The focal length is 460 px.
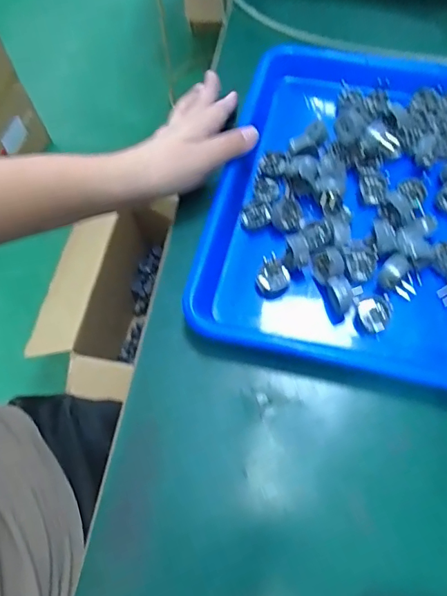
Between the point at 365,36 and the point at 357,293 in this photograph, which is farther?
the point at 365,36

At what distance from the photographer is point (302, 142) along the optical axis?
0.438 m

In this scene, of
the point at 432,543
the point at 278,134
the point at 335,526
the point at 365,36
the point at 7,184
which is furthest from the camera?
the point at 365,36

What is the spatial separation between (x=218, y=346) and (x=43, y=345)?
0.834 meters

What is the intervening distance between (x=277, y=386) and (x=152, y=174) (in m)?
0.212

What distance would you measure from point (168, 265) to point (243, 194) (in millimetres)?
96

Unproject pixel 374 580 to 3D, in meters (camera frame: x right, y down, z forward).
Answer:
(0.112, 0.207, 0.331)

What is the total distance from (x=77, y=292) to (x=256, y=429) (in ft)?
2.627

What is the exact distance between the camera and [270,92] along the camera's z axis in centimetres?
51.4

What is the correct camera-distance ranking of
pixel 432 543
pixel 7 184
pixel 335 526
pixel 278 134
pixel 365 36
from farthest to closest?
1. pixel 365 36
2. pixel 278 134
3. pixel 7 184
4. pixel 335 526
5. pixel 432 543

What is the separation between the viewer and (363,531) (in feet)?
1.127

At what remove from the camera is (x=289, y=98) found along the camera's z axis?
0.516m

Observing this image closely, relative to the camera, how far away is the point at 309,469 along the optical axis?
363mm

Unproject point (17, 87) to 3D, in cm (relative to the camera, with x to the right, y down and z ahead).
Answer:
(-57.9, -59.5, 135.9)

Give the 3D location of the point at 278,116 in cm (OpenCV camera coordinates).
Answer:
(6.3, -20.4, 52.5)

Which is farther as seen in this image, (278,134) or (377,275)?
(278,134)

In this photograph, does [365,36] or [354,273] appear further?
[365,36]

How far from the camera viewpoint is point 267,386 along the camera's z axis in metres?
0.372

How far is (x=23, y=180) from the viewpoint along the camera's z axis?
0.403 m

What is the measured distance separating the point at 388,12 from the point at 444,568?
640 mm

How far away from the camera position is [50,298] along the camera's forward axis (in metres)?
1.080

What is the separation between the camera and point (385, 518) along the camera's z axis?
1.106 ft

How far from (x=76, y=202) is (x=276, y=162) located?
186 mm
